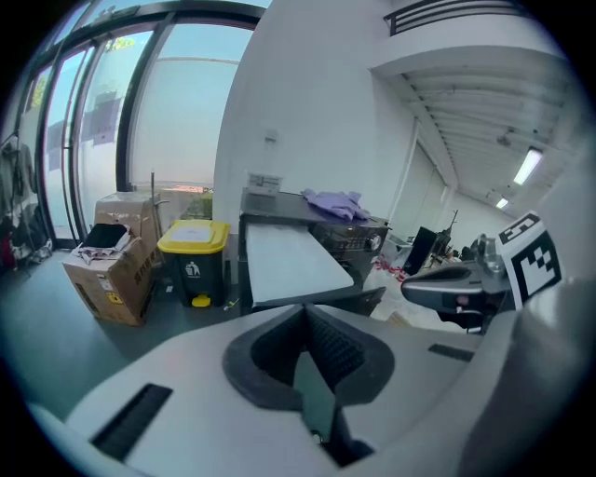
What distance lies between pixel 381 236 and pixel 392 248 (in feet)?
4.365

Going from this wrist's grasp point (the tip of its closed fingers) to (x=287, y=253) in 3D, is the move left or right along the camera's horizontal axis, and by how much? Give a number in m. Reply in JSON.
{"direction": "left", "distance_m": 0.033}

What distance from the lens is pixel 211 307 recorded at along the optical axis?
848 millimetres

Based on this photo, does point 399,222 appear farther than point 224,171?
Yes

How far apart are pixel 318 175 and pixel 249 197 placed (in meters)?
0.895

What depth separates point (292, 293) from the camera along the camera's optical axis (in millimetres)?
183

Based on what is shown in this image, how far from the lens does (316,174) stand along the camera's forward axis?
3.900 ft

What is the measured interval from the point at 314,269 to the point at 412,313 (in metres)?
1.613

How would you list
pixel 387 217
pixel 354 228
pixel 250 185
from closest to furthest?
pixel 354 228
pixel 250 185
pixel 387 217

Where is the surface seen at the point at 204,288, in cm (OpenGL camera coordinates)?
(-61.2, -33.1, -76.5)

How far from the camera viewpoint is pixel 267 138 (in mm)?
896

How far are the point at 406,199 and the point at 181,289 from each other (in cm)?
332.7

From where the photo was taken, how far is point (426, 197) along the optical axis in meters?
2.634

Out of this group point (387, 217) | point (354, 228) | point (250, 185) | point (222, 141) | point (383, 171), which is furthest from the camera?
point (387, 217)

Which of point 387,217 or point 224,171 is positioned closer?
point 224,171

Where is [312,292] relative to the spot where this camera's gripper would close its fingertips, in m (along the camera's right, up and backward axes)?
(0.010, -0.026, -0.081)

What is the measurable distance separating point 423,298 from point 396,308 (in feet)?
4.591

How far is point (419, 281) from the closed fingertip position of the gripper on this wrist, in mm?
126

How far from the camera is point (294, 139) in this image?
3.197ft

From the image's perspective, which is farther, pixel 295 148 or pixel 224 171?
pixel 295 148

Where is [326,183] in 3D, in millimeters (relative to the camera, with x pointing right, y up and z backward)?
(249, 509, -1267)

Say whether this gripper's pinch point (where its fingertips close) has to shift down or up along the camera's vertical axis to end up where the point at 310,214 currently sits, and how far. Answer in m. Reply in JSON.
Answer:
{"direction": "up", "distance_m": 0.122}

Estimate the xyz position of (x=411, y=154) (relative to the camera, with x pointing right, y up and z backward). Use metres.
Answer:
(1.633, 1.217, -1.561)

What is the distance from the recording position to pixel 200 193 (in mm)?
1103

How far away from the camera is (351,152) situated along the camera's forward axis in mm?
1225

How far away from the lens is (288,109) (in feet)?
2.754

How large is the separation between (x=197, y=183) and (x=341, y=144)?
1.339m
